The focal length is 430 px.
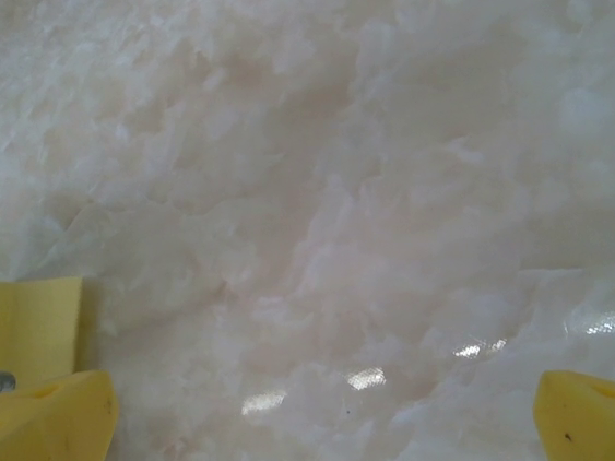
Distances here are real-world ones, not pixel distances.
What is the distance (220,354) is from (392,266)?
10.2 cm

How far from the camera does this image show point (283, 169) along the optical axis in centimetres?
22.9

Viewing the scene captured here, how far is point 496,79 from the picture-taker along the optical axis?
0.191 m

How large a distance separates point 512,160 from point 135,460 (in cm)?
24.6

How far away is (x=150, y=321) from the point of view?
24.9cm

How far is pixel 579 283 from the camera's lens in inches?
6.42

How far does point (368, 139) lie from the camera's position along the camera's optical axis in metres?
0.212

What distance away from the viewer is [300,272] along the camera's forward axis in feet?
0.703

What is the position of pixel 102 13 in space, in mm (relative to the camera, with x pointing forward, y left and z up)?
(317, 150, 159)

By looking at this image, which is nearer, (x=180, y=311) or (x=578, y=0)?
(x=578, y=0)

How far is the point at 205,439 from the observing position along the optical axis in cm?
22.0

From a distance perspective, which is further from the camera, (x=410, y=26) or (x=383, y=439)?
(x=410, y=26)

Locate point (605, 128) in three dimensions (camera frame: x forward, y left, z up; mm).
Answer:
(169, -122, 42)

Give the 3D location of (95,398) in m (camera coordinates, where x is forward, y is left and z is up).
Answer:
(0.089, 0.043, -0.034)

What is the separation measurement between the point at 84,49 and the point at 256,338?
252 millimetres

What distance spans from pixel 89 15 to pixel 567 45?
320 mm

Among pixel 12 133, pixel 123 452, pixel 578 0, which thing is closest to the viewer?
pixel 578 0

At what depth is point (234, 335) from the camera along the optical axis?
0.224 metres

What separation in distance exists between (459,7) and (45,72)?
0.995 feet

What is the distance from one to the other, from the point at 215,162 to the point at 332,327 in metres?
0.116

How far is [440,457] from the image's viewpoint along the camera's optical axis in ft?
0.568

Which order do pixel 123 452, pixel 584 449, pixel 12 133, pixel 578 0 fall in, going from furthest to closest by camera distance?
pixel 12 133
pixel 123 452
pixel 578 0
pixel 584 449
